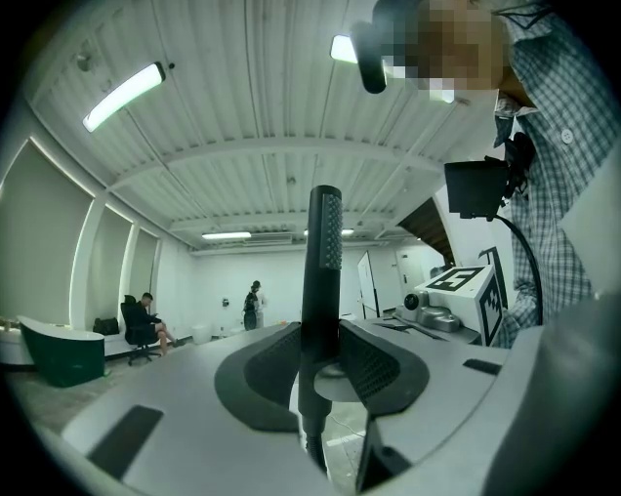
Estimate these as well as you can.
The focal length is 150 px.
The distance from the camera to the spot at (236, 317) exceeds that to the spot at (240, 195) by 1.25 meters.
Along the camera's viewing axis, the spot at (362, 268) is 2.61 meters out.
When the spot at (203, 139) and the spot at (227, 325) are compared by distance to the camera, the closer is the spot at (203, 139).
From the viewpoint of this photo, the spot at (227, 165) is 1.76 meters away.
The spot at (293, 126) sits 1.37 meters from the camera.
